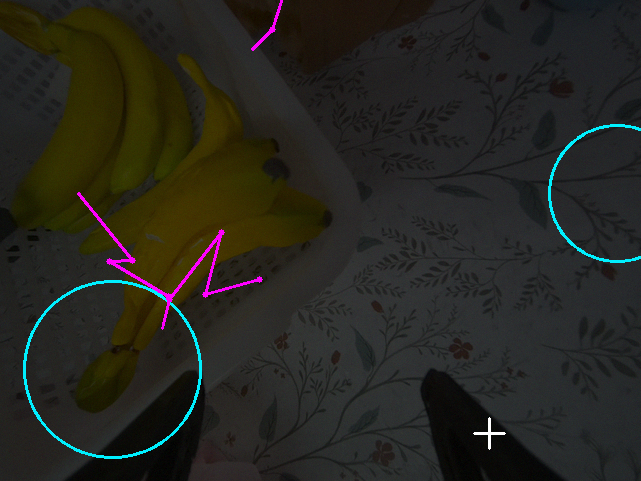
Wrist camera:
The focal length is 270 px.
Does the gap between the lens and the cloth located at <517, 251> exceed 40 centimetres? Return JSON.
{"result": false}
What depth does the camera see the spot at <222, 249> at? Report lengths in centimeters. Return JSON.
{"result_cm": 15.3}
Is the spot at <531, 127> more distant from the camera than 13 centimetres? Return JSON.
{"result": true}
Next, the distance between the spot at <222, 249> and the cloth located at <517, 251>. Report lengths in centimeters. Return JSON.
{"result_cm": 20.5}
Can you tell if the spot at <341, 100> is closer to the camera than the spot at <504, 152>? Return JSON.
{"result": false}
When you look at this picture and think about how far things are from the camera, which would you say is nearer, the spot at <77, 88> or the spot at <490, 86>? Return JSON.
{"result": "spot at <77, 88>"}
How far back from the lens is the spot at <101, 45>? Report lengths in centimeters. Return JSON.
{"result_cm": 19.5}
